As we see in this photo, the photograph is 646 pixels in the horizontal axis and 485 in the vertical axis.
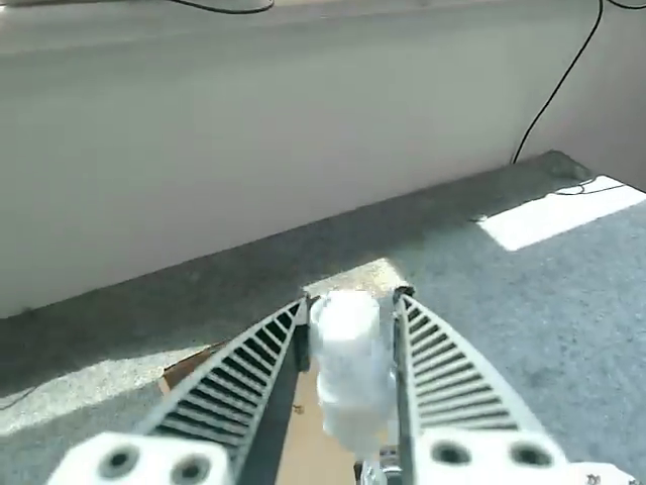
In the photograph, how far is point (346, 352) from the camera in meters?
0.128

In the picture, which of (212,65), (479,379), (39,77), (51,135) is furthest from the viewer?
(212,65)

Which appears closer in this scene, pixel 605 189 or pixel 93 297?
pixel 93 297

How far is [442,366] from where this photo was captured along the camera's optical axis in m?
0.099

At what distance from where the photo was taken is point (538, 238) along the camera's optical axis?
0.532m

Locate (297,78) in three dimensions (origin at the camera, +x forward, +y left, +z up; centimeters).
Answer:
(46.1, 2.5, 16.5)

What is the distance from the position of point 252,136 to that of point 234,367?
1.295ft

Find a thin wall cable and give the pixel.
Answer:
[565,75]

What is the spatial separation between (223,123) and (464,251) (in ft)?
0.970

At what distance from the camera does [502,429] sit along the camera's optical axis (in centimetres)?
8.1

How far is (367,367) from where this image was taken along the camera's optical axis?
130mm

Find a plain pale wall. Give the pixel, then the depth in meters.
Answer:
(251, 132), 0.469 meters

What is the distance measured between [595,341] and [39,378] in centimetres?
47.9

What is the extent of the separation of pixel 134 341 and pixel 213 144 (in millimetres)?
201

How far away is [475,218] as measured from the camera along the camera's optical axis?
57.1 centimetres

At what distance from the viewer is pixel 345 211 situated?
0.587 meters

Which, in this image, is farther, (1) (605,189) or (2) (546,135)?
(2) (546,135)

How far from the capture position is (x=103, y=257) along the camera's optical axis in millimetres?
461

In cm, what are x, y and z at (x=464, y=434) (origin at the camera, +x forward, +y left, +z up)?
(7.8, -2.4, -3.3)
